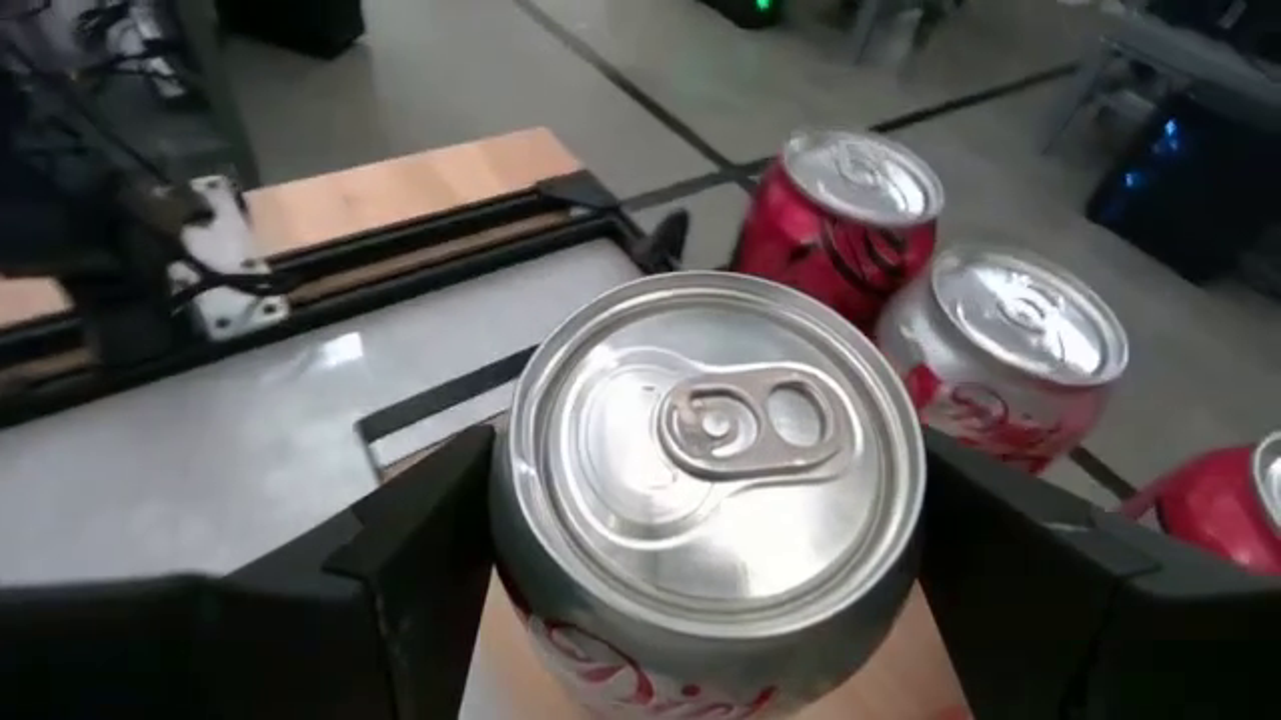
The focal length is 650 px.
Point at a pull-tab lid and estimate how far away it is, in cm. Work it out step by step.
Pixel: (1021, 307)
Edges: (931, 274), (1128, 353)
Size in pixels = √((1128 − 931)² + (353 − 274)²) = 212 px
Real size ≈ 6.0 cm
Depth = focal length × real size / size in pixels = 650 × 6.0 / 212 = 18.4 cm
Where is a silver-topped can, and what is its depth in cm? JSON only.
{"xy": [847, 203], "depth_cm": 20.0}
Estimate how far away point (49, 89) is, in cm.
31.5
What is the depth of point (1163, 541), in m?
0.07
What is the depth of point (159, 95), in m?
1.68
